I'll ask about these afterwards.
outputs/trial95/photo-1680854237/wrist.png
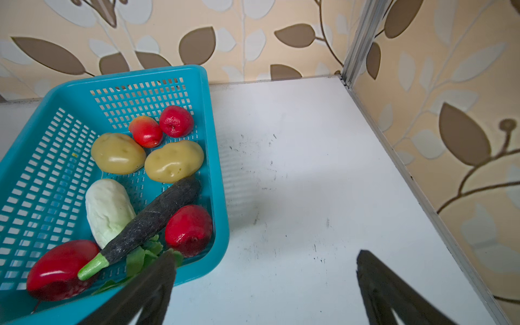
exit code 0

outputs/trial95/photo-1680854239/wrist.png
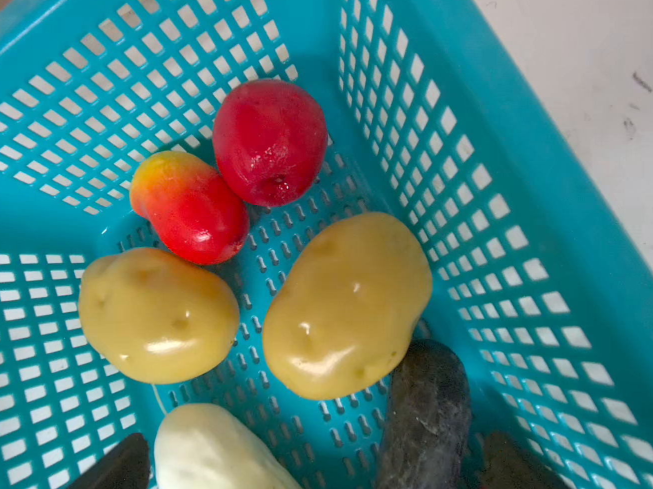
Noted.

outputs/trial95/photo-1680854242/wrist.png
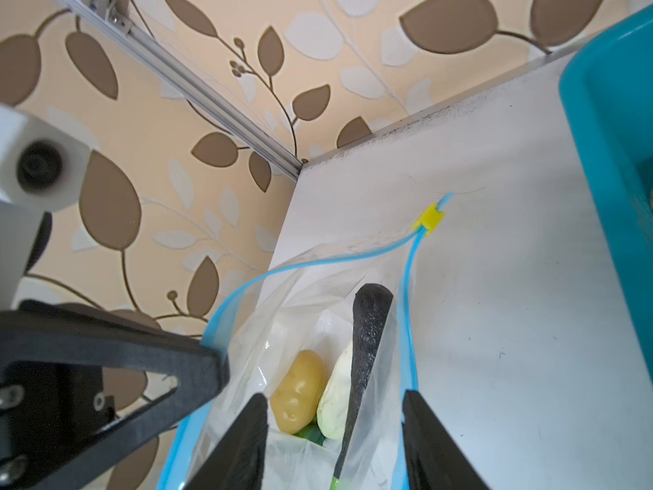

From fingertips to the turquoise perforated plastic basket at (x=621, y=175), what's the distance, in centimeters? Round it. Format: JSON {"estimate_cm": 19}
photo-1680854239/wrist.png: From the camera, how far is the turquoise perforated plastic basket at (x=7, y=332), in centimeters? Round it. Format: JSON {"estimate_cm": 18}
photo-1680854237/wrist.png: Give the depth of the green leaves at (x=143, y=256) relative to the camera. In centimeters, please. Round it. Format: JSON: {"estimate_cm": 22}
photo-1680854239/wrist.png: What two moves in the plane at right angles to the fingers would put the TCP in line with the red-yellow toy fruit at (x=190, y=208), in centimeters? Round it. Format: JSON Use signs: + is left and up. {"left_cm": 7, "up_cm": 3}
